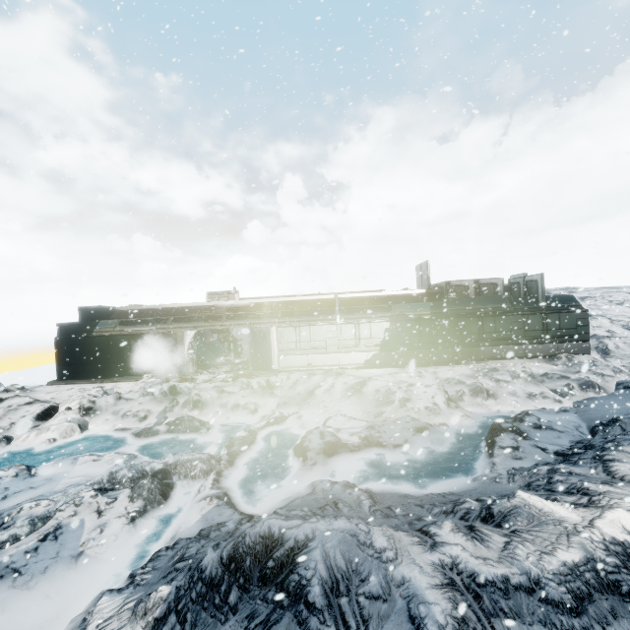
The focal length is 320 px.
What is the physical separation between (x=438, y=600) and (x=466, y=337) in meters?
16.9

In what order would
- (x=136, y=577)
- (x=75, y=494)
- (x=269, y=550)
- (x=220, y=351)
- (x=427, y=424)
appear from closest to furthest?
1. (x=269, y=550)
2. (x=136, y=577)
3. (x=75, y=494)
4. (x=427, y=424)
5. (x=220, y=351)

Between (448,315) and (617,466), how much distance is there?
12.8 m

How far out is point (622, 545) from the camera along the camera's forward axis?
3.93m

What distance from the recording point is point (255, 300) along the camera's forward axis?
2241 centimetres

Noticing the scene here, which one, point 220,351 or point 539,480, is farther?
point 220,351

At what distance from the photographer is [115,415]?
1435 cm

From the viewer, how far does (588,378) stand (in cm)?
1414

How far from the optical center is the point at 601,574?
3709 mm

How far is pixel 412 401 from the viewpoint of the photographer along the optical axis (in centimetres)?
1339

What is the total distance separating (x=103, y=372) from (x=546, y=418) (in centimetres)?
2366

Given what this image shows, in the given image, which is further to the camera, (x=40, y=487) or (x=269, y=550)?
(x=40, y=487)

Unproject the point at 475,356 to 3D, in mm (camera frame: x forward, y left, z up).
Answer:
(18469, -9436, -2453)

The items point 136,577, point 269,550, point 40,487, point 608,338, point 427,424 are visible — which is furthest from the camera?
point 608,338

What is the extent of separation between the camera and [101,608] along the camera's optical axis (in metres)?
4.94

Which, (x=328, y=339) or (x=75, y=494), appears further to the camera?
(x=328, y=339)

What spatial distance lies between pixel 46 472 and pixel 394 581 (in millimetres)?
11695

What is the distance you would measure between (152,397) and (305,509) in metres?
12.5

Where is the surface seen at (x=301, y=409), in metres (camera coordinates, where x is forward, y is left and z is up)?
(14.19, 0.60, -4.23)

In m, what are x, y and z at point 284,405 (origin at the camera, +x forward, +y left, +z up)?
(14.94, 1.42, -4.27)

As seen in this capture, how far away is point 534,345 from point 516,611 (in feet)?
59.5

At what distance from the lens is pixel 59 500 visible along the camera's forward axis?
311 inches

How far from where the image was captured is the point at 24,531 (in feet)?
22.4
